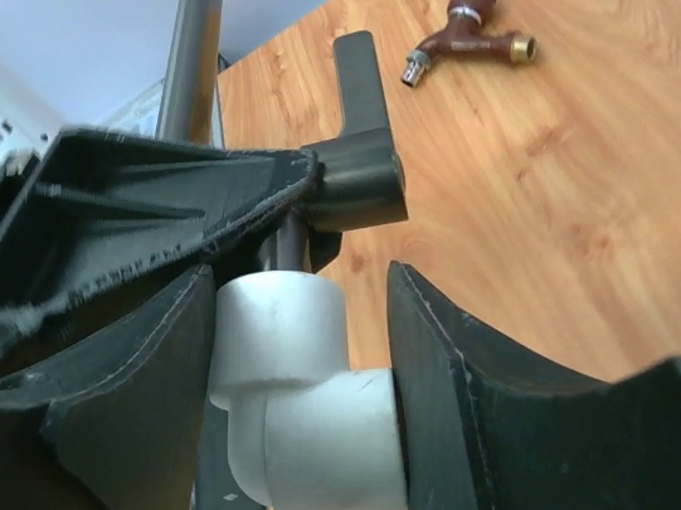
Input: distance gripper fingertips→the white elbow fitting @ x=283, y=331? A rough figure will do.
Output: about 1 in
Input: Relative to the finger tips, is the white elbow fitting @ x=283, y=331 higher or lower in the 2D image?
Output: lower
